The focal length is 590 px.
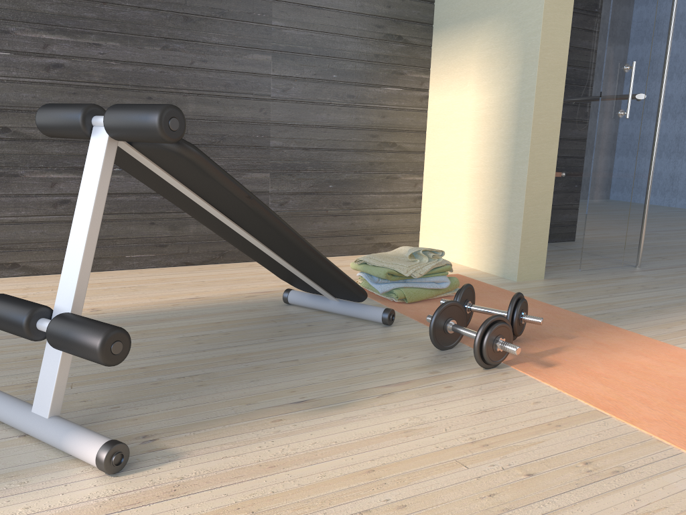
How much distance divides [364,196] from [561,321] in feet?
5.03

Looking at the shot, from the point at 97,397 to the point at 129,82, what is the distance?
1.81 meters

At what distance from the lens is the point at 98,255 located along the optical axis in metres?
2.94

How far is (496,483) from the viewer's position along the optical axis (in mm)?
1237

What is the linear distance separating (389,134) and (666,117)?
19.3 feet

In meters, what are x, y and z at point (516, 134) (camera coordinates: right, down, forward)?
(0.89, -0.63, 3.04)

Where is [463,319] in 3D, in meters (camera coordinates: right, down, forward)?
(0.42, 0.21, 2.05)

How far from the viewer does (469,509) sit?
1.15m

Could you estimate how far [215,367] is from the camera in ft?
5.90

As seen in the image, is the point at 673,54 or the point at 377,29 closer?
the point at 377,29

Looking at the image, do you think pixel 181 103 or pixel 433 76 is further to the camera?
pixel 433 76

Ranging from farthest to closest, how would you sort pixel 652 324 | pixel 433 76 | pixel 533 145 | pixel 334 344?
pixel 433 76
pixel 533 145
pixel 652 324
pixel 334 344

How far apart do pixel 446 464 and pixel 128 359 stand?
1.04 meters

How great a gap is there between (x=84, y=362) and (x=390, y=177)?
2.29 metres

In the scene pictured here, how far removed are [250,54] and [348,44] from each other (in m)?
0.59

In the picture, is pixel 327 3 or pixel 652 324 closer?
pixel 652 324

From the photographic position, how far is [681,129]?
7633 mm

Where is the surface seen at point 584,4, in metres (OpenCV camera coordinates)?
(1.57, -1.64, 3.86)

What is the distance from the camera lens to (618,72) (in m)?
3.20

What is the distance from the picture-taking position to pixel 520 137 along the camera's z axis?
119 inches

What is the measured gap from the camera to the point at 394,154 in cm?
363

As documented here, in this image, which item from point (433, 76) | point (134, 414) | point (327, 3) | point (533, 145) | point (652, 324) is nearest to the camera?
point (134, 414)

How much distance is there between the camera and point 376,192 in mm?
3624
